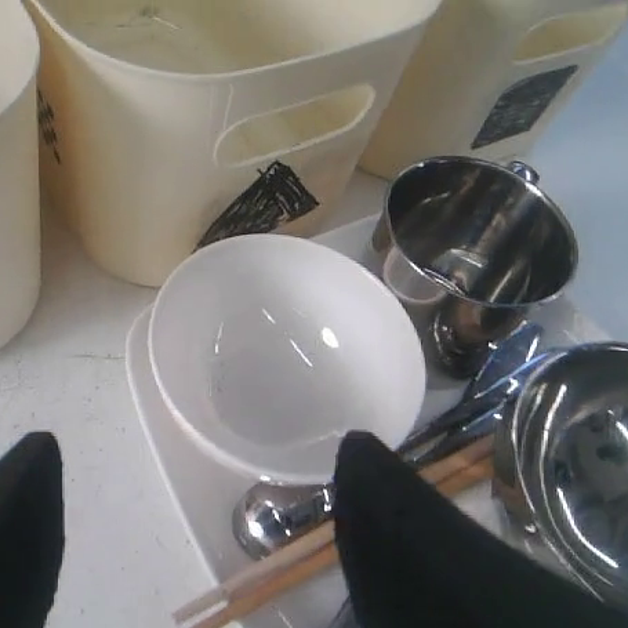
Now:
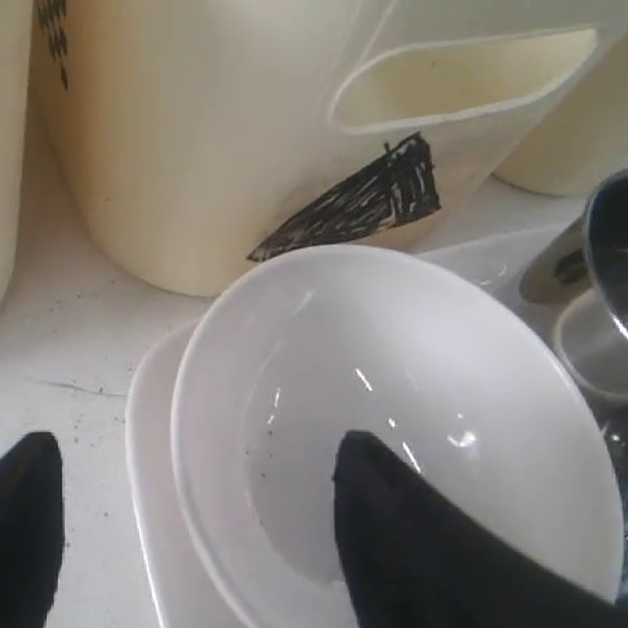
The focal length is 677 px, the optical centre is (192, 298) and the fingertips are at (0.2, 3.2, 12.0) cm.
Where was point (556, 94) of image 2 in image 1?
[367, 122]
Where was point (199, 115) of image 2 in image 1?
[140, 170]
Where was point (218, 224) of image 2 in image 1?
[167, 235]
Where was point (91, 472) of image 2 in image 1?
[110, 406]
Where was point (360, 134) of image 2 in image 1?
[238, 167]
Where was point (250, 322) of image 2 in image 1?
[189, 290]
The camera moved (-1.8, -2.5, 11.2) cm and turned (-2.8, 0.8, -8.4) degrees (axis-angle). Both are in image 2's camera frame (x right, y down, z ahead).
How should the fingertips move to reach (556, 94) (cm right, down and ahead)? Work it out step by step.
Match in image 1: (367, 122)
Lens distortion: small
Corrected for the turn = (367, 122) rotated by (2.8, -0.8, 8.4) degrees = (386, 114)
Disparity in x = 386 - 556 = -170 px
Pixels from centre = 386 - 192 = 194 px
Depth = (focal length * move right - pixels from centre * move ahead) / disparity = (677 * (-1.8) - 194 * 11.2) / (-170) = (-1218.6 - 2172.8) / (-170) = -3391.4 / (-170) = 19.9 cm
Right of the camera = (x - centre x) * depth / focal length = (556 - 192) * 19.9 / 677 = 10.7 cm
Down from the camera = (y - centre y) * depth / focal length = (94 - 298) * 19.9 / 677 = -6.0 cm
From the fingertips = (right, down, depth) - fingertips = (10.7, -6.0, 19.9) - (0.2, 3.2, 12.0) = (10.5, -9.2, 7.9) cm
Between the fingers? no
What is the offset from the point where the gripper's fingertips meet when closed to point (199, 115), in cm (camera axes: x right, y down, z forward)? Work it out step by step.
Match in image 1: (140, 170)
Lens distortion: small
Corrected for the turn = (140, 170) rotated by (2.8, -0.8, 8.4) degrees = (152, 128)
Disparity in x = 152 - 199 = -47 px
Pixels from centre = 152 - 192 = -40 px
Depth = (focal length * move right - pixels from centre * move ahead) / disparity = (677 * (-1.8) - (-40) * 11.2) / (-47) = (-1218.6 - (-448)) / (-47) = -770.6 / (-47) = 16.4 cm
Right of the camera = (x - centre x) * depth / focal length = (199 - 192) * 16.4 / 677 = 0.2 cm
Down from the camera = (y - centre y) * depth / focal length = (115 - 298) * 16.4 / 677 = -4.4 cm
From the fingertips = (right, down, depth) - fingertips = (0.2, -4.4, 16.4) - (0.2, 3.2, 12.0) = (0.0, -7.6, 4.4) cm
Between the fingers? no
